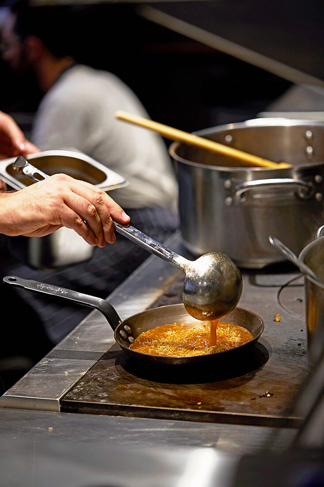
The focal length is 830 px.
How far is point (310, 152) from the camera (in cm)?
169.3
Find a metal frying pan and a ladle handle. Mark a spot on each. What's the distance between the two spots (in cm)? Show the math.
Metal frying pan: pixel (147, 322), depth ≈ 130.0 cm
Ladle handle: pixel (118, 227), depth ≈ 123.1 cm
Gap in the image plane ≈ 15.2 cm
Depth gap = 130.0 - 123.1 = 6.9 cm
Distance = sqrt(gap in the image plane^2 + depth gap^2) = sqrt(15.2^2 + 6.9^2) = 16.7 cm
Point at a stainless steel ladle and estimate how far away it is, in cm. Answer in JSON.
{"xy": [200, 272], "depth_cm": 120.4}
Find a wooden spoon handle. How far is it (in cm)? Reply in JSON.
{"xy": [199, 142], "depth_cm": 161.6}
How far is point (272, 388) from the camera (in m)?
1.15
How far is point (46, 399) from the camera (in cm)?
116.6
